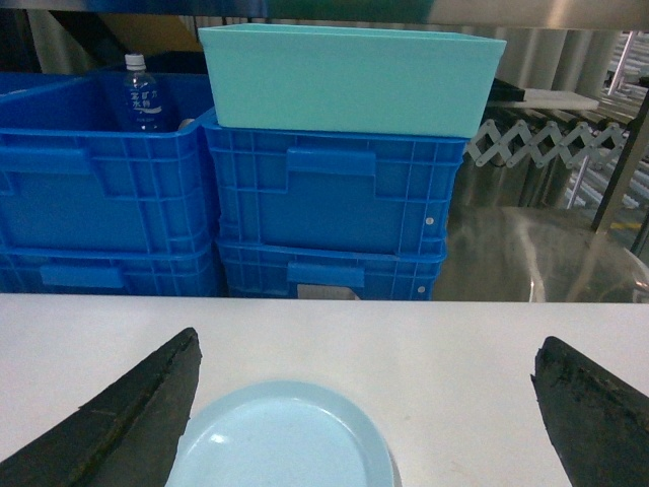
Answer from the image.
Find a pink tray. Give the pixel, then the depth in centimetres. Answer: Not visible.
